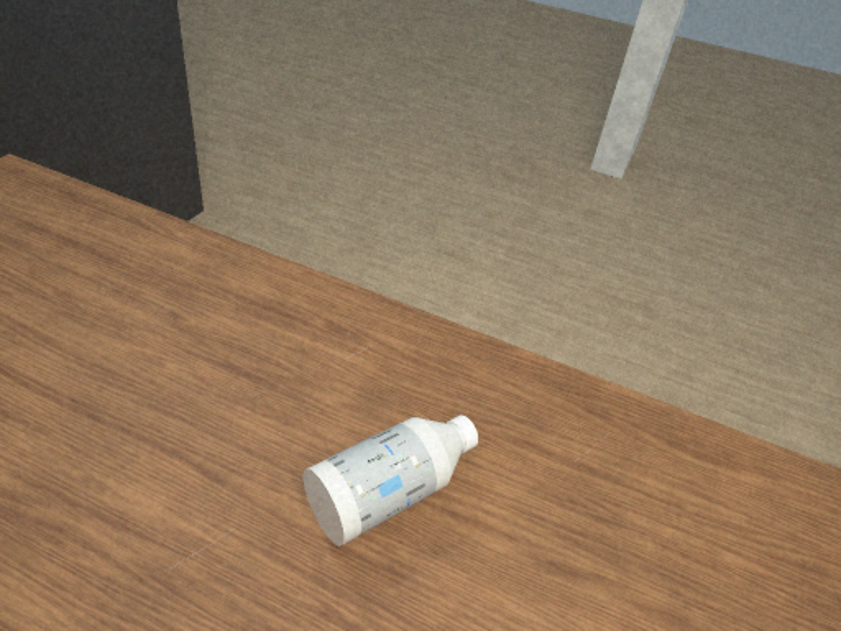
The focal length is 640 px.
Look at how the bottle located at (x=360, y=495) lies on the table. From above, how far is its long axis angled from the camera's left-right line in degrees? 36
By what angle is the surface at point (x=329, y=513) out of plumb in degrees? 1
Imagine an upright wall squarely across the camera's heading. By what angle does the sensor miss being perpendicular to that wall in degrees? 49
